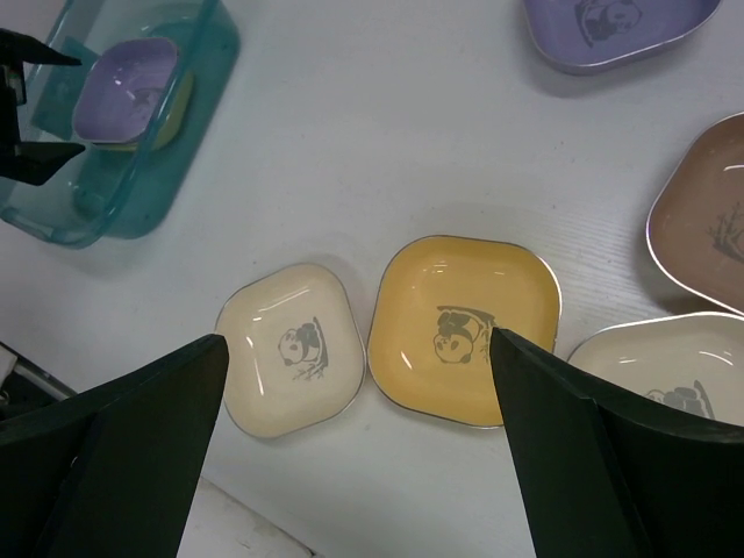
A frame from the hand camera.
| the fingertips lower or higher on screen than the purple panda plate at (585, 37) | Lower. |
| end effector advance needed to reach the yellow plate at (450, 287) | 17.0 cm. |
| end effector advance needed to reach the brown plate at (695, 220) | 17.3 cm. |
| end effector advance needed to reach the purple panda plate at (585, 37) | 34.8 cm. |
